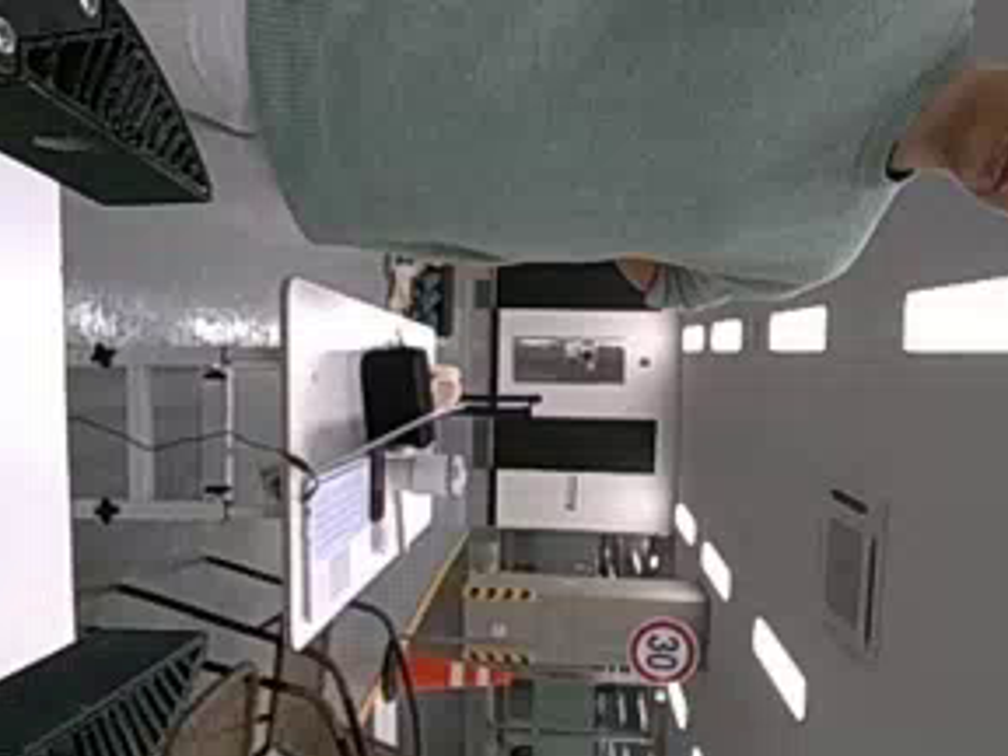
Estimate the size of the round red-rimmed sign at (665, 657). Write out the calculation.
True size: about 44.9 cm
Edge pixels: (665, 617), (665, 684)
Size in pixels = 684 - 617 = 67 px
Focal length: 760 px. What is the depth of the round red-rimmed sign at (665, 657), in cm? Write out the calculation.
Depth = focal length * true size / size in pixels = 760 * 44.9 / 67 = 509.3 cm
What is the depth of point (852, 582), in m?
4.156
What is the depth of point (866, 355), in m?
4.089
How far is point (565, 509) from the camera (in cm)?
916.6
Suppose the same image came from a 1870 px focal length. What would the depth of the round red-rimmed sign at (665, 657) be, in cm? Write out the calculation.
Depth = focal length * true size / size in pixels = 1870 * 44.9 / 67 = 1253.2 cm
